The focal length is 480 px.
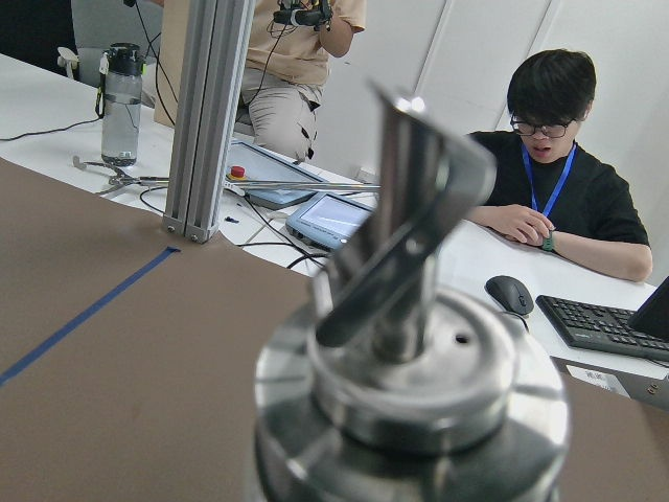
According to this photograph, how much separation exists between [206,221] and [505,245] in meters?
0.825

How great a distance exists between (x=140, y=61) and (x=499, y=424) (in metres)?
1.004

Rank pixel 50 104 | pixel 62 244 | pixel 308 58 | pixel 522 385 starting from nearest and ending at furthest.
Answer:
pixel 522 385
pixel 62 244
pixel 50 104
pixel 308 58

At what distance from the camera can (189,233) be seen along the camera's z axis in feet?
2.058

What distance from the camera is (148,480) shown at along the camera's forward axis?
0.353 meters

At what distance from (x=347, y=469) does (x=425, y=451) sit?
0.023 m

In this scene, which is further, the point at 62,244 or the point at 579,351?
the point at 579,351

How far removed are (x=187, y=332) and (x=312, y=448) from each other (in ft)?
1.252

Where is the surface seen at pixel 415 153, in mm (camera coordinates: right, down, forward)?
(21, -26, 130)

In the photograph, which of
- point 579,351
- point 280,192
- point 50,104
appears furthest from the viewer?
point 50,104

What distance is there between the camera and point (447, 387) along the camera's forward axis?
14.4 cm

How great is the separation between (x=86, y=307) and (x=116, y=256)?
0.317 ft

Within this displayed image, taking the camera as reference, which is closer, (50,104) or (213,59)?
(213,59)

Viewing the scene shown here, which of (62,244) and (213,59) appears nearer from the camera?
(213,59)

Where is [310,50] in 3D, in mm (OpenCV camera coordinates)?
(-80, -643, 1564)

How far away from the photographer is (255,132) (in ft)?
4.925

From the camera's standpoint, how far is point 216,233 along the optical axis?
64.2 centimetres

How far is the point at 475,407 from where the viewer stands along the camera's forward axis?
0.139 metres

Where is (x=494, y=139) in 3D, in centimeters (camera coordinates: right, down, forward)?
(45.4, -31.3, 137.8)

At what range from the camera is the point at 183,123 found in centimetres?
56.7

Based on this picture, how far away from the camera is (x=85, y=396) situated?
39.8 cm

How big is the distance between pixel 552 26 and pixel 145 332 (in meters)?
2.282

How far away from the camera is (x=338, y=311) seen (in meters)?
0.150
